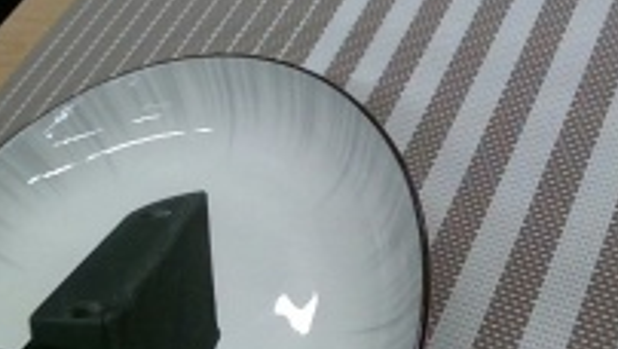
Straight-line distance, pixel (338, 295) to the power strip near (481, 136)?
I don't see any power strip in this image.
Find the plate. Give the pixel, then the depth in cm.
(230, 157), 23.1 cm
